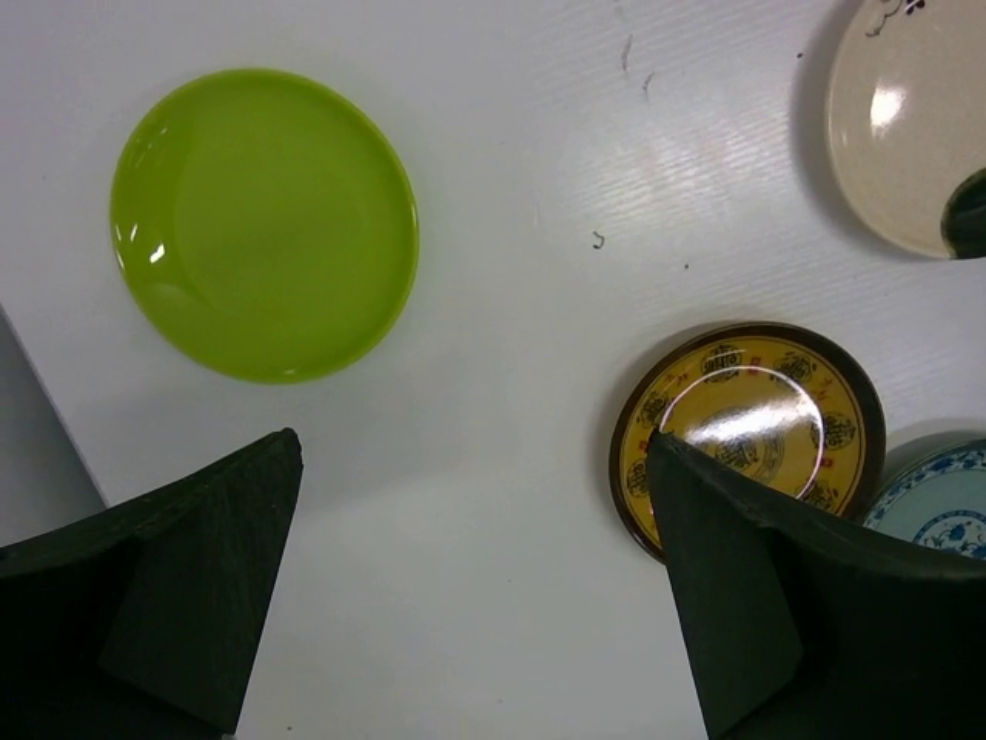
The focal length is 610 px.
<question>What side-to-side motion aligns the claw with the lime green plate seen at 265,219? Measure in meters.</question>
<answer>Left: 0.110 meters.</answer>
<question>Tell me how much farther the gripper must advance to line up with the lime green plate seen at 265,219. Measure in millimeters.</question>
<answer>173 millimeters.</answer>
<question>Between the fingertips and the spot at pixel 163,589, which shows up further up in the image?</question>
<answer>The fingertips.</answer>
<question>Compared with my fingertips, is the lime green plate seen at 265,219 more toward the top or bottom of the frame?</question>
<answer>Top.</answer>
